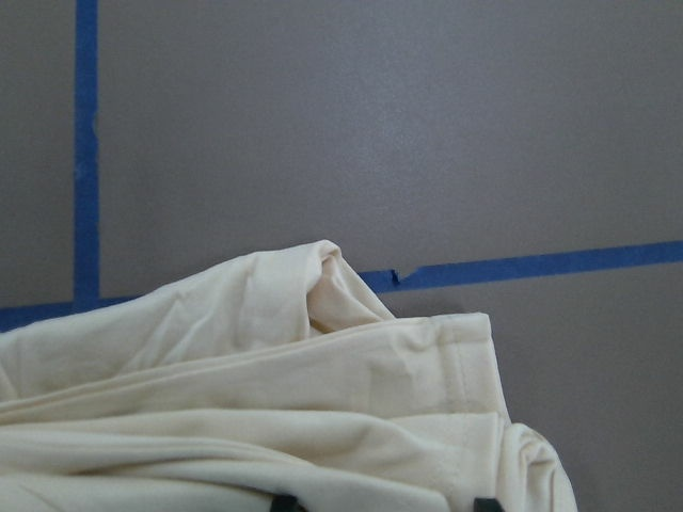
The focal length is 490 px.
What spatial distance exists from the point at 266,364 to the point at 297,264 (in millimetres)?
41

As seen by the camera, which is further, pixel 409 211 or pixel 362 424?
pixel 409 211

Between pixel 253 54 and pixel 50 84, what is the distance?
9.3cm

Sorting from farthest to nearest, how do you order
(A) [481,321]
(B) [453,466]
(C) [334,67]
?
(C) [334,67] → (A) [481,321] → (B) [453,466]

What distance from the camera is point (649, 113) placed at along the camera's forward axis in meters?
0.254

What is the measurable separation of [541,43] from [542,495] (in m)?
0.217

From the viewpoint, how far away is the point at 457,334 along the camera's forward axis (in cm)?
19.3

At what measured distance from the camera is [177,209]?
0.214 metres

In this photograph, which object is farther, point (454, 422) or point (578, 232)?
point (578, 232)

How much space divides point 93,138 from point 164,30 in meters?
0.065

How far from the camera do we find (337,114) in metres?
0.235

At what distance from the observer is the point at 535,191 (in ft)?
0.768

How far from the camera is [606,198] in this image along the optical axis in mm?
237

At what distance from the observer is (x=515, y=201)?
0.232m

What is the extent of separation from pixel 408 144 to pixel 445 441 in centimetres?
13.3

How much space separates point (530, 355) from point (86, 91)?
9.09 inches

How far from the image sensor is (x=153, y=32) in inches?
9.38

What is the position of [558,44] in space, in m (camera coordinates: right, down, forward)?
(0.114, -0.111, 0.261)

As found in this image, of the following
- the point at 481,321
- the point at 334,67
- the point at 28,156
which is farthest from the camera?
the point at 334,67

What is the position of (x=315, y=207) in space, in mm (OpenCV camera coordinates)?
(-12, -21, 221)

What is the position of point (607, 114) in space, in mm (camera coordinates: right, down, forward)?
(135, -71, 251)

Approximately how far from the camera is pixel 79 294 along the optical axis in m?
0.199

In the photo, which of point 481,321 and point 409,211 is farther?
point 409,211
